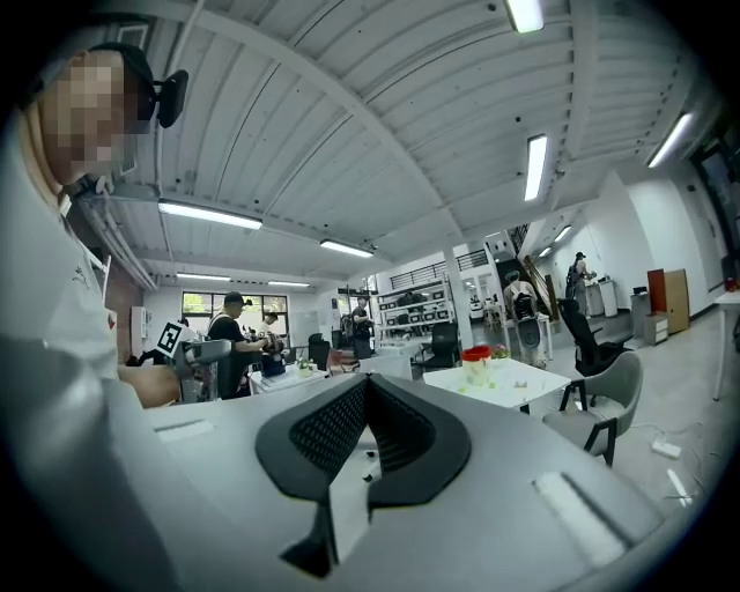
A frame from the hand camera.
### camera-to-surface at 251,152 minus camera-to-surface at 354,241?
-2.46 meters.

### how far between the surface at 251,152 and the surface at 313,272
3.90 meters.

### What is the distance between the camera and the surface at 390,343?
3.70 meters.

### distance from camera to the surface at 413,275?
5.96 meters.

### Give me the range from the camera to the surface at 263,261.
3.88 meters.

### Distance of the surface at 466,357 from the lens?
0.94 meters.

